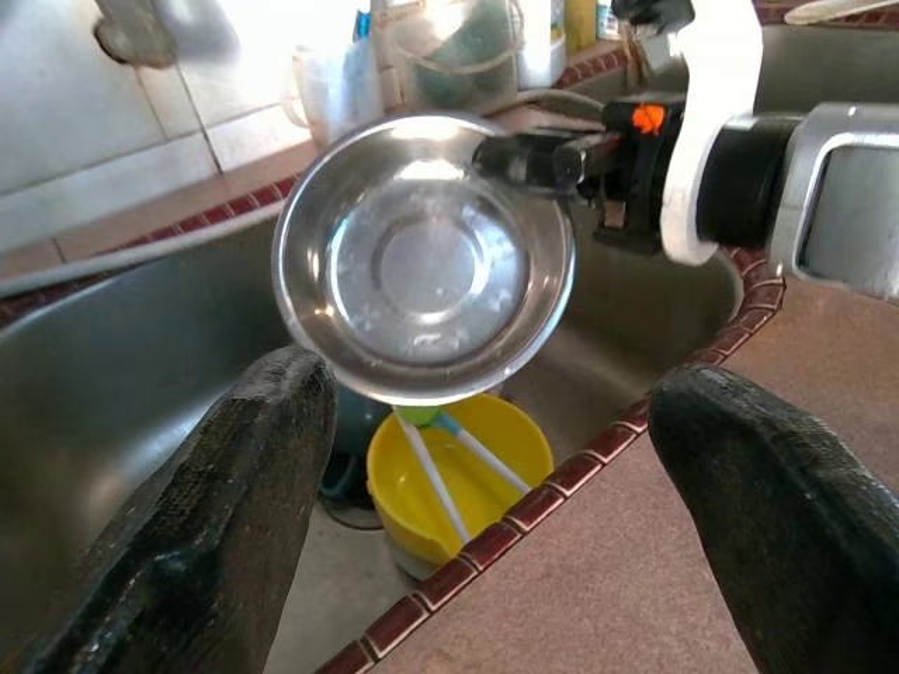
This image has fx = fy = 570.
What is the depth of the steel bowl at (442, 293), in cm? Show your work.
True size ≈ 13.7 cm
Opposite edges: (333, 146), (505, 377)
Size in pixels = √((505 - 333)² + (377 - 146)²) = 288 px
Distance from the camera = focal length · true size / size in pixels = 570 · 13.7 / 288 = 27.1 cm
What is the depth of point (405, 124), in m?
0.27
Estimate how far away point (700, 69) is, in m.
0.19
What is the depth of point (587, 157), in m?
0.21
